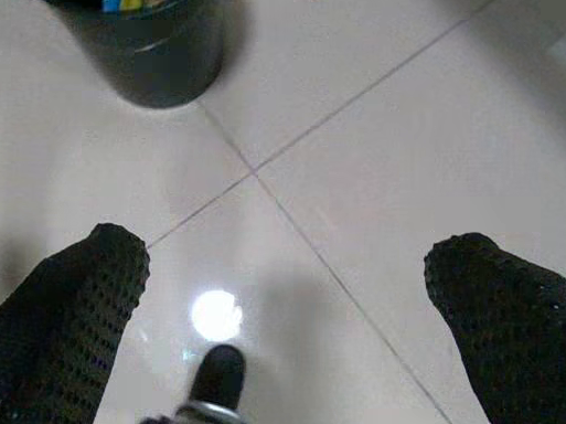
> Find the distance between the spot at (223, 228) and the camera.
Around 667 mm.
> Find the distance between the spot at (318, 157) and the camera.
Around 700 mm.
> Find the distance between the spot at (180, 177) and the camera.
Around 683 mm.
